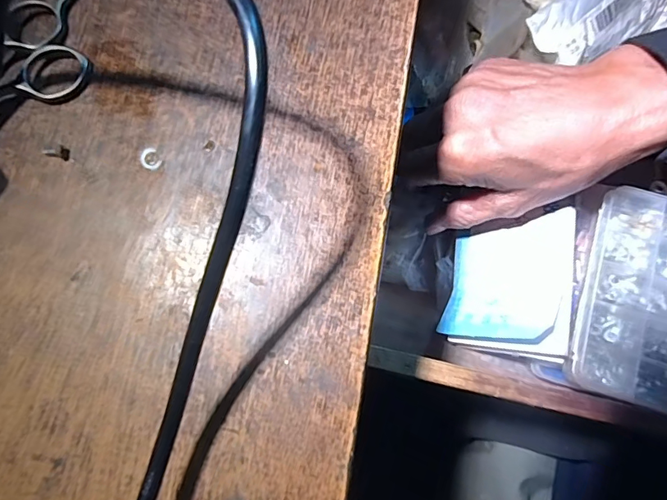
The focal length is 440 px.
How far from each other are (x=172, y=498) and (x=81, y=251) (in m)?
0.099

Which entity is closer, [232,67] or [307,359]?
[307,359]

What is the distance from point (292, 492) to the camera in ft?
0.495

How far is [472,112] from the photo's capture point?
242 mm

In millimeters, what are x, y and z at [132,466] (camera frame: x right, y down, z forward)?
(-72, 77, 152)

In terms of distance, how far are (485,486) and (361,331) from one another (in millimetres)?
320

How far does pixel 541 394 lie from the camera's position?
0.783 ft

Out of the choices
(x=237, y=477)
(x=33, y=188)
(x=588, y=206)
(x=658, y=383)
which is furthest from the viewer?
(x=588, y=206)

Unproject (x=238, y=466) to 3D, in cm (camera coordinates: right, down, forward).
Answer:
(-3.4, 7.7, 15.3)

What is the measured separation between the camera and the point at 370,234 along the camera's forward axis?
172mm

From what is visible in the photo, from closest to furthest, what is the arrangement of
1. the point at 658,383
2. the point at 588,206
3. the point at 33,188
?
the point at 33,188
the point at 658,383
the point at 588,206

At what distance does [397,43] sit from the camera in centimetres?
19.0

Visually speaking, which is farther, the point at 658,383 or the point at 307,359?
the point at 658,383

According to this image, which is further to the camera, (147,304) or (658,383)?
(658,383)

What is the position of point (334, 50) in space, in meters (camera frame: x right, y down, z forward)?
(0.000, -0.085, 0.188)

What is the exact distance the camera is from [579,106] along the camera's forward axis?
9.12 inches

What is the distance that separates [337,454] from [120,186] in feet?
0.440

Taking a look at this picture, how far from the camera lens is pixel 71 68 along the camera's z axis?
187 millimetres

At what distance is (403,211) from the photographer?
32.8 centimetres

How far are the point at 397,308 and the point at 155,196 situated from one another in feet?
0.653

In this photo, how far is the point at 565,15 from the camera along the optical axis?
287 mm

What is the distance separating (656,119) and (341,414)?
0.211 m

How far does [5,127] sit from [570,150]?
0.268 m
